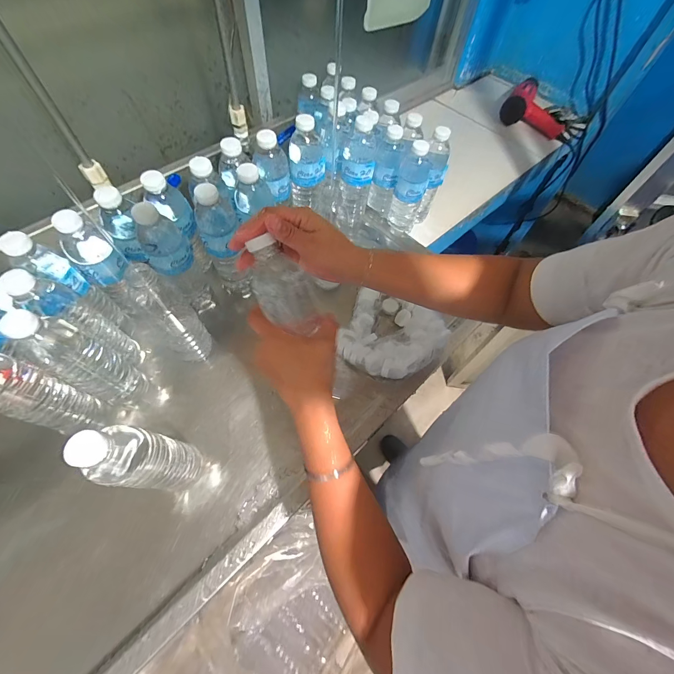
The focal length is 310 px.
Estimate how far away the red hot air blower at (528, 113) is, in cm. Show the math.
Edge pixels: (523, 80), (561, 140)
True span ≈ 21.9 cm
Span in the image = √((561 - 523)² + (140 - 80)²) = 71 px
Depth = focal length × true span / span in the image = 310 × 21.9 / 71 = 95.6 cm
